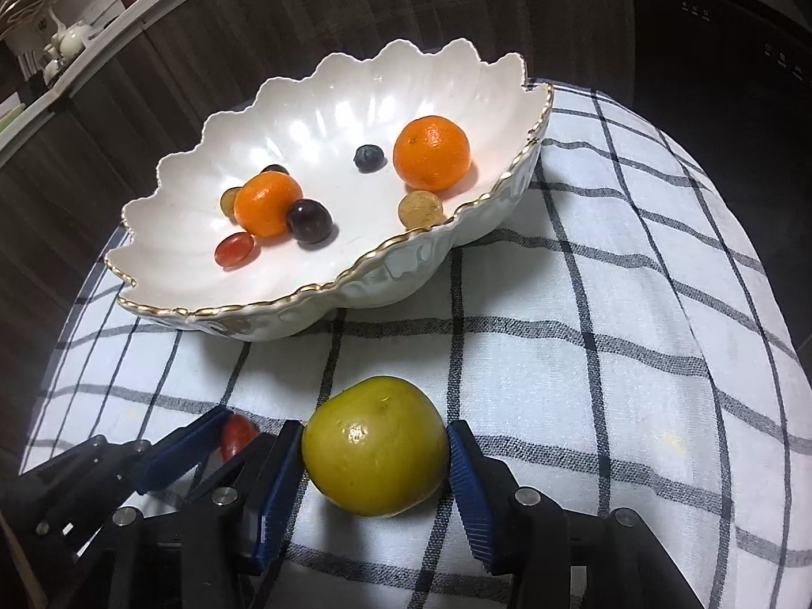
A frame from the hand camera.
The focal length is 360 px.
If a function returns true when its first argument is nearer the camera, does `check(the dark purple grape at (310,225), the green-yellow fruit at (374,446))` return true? No.
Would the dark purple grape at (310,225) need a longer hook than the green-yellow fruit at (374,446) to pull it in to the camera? Yes.
